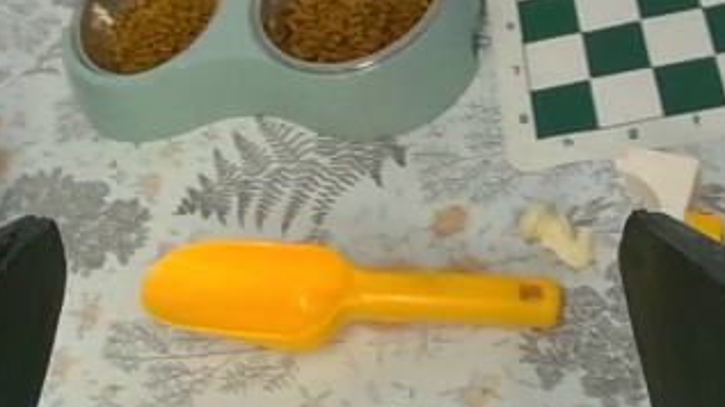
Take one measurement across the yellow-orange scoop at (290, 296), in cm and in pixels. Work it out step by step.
Actual size ≈ 22.9 cm
Edges: (142, 286), (558, 315)
Apparent size = √((558 - 142)² + (315 - 286)²) = 417 px
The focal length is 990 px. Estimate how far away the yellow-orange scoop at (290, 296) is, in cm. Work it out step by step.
Distance = focal length · actual size / apparent size = 990 · 22.9 / 417 = 54.4 cm
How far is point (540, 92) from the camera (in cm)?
61.4
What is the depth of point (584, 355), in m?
0.518
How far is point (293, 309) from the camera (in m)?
0.534
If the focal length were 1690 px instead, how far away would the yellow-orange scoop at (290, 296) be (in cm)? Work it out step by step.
Distance = focal length · actual size / apparent size = 1690 · 22.9 / 417 = 92.8 cm
